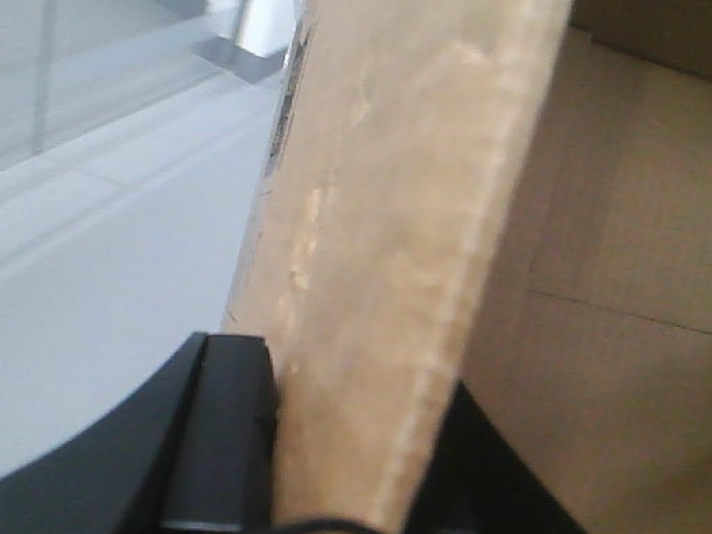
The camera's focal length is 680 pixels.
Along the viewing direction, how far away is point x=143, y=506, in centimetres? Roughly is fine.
roughly 7 centimetres
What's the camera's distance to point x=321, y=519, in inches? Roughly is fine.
roughly 3 inches
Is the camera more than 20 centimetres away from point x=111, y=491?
nope
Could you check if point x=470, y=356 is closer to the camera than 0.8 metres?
yep
